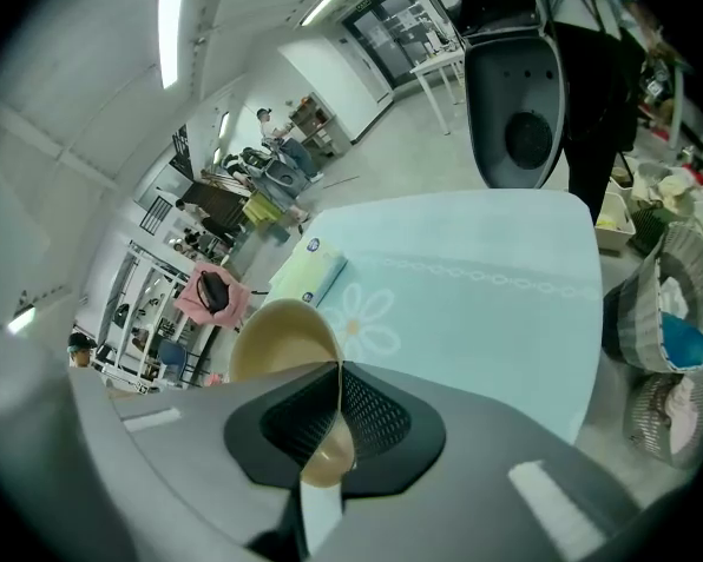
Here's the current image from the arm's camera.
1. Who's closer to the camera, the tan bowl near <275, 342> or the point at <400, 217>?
tan bowl near <275, 342>
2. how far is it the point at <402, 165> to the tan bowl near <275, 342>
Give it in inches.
84.9
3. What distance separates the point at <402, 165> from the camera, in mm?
1727
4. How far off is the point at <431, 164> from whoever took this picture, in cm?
145.9
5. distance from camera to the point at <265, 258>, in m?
2.699
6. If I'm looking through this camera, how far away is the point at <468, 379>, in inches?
6.1
